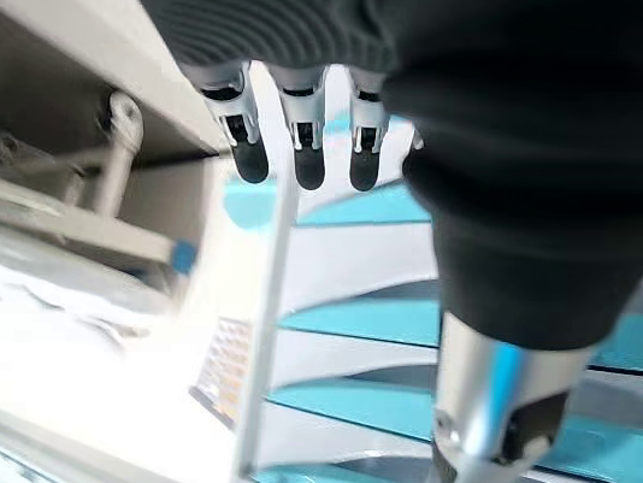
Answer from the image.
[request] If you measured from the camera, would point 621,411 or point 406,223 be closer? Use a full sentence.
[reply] Of point 406,223 and point 621,411, the one nearer the lens is point 621,411.
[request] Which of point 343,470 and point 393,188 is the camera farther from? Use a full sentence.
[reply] In this photo, of point 343,470 and point 393,188, the more distant one is point 393,188.
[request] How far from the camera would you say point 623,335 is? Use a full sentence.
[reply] Measured from the camera, point 623,335 is 22.9 centimeters away.
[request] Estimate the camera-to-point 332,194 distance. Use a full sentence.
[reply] The camera sees point 332,194 at a depth of 40.1 centimeters.
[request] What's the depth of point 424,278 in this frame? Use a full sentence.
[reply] Looking through the camera, point 424,278 is about 31.7 centimeters away.
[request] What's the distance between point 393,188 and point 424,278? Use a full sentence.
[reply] In the real scene, point 393,188 and point 424,278 are separated by 9.8 centimeters, point to point.
